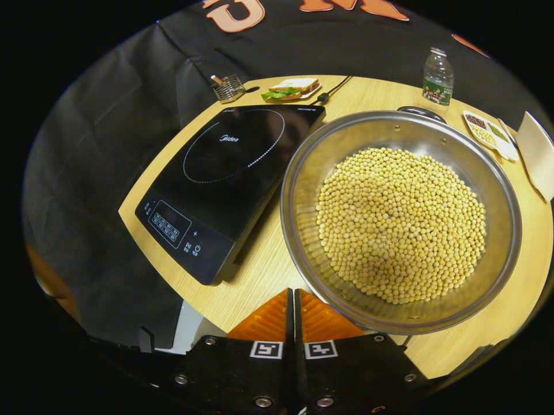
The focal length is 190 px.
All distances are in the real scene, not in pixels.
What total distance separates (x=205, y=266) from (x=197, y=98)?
99.9cm

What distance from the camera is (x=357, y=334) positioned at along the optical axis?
0.222 feet

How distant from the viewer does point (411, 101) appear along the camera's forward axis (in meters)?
0.299

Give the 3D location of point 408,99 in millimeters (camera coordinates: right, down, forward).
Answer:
(329, -325, 306)

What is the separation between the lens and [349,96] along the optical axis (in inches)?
14.28

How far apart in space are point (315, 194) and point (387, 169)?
10.6 centimetres

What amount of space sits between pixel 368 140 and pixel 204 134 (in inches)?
12.02

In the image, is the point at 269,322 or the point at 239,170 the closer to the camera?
the point at 269,322

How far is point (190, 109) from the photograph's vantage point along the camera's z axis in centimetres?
79.0

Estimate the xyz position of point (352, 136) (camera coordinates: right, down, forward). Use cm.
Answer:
(9.7, -10.6, 21.2)

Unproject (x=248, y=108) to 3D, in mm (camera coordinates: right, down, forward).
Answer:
(-65, -238, 338)

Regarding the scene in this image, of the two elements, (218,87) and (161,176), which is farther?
(218,87)

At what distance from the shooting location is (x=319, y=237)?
196 millimetres

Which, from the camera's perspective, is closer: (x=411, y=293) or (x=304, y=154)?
(x=411, y=293)

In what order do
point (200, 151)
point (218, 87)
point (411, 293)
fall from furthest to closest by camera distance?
point (218, 87) > point (200, 151) > point (411, 293)

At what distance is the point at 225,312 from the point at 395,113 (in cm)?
36.9

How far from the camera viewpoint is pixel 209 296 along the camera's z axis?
8.42 inches

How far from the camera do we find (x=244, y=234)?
19.7cm

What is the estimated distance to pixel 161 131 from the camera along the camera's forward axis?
28.55 inches

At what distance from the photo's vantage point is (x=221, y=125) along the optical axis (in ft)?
1.082

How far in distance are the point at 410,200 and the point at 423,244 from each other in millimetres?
63

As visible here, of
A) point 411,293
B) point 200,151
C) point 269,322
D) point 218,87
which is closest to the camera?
point 269,322

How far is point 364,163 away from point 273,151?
12.5 cm
